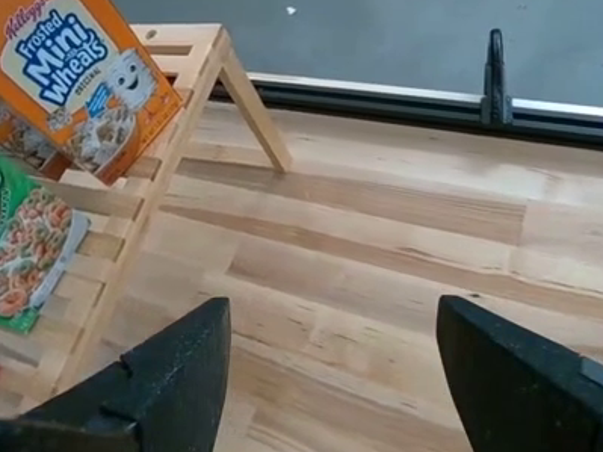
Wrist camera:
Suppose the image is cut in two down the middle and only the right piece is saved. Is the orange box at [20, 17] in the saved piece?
no
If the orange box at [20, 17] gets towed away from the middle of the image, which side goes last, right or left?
right
